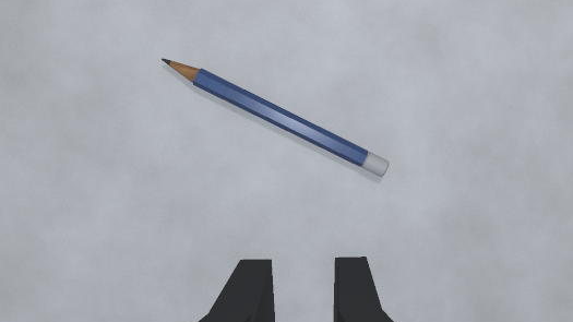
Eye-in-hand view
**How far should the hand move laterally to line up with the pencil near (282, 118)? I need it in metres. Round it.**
left by 0.02 m

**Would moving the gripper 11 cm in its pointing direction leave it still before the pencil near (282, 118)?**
yes

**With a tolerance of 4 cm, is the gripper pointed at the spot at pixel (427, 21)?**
no

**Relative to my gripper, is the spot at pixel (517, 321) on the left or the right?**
right

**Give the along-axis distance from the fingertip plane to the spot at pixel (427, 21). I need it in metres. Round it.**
approximately 0.19 m

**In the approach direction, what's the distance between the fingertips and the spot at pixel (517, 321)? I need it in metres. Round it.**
approximately 0.16 m

